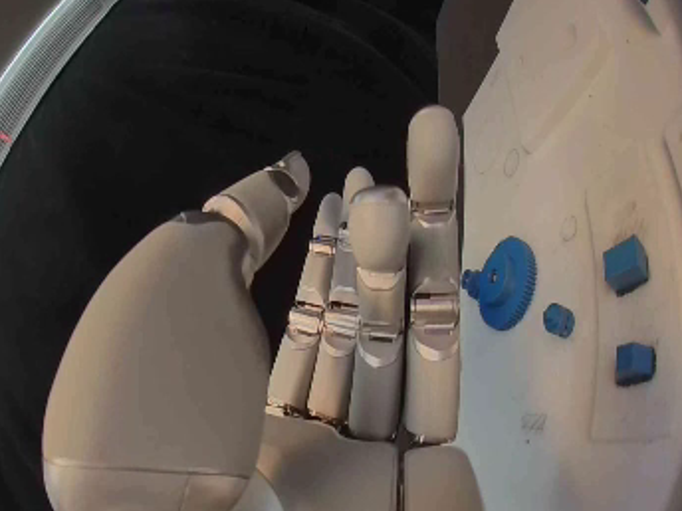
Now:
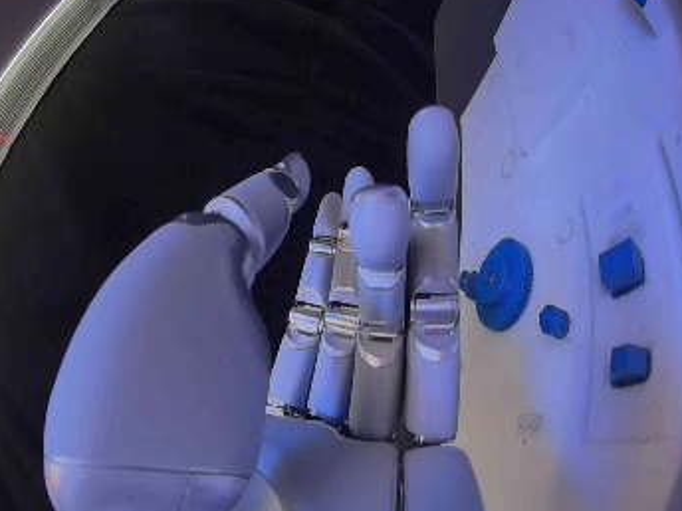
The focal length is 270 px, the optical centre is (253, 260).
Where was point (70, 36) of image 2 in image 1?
[71, 35]
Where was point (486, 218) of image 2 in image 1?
[489, 217]
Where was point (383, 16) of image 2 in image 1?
[385, 15]
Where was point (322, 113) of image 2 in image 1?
[323, 112]
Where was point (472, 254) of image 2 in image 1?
[475, 253]
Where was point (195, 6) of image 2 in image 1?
[196, 5]
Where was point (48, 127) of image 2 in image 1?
[49, 126]
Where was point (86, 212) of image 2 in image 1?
[87, 211]
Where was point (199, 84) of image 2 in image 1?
[200, 82]
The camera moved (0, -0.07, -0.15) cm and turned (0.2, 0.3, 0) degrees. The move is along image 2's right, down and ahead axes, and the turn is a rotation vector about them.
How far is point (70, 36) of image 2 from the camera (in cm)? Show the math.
Match in image 1: (71, 35)
Lens distortion: too large to triangulate
Depth ≈ 92.4 cm
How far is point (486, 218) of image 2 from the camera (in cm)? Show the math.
Match in image 1: (489, 217)
Lens distortion: too large to triangulate
Depth ≈ 22.1 cm
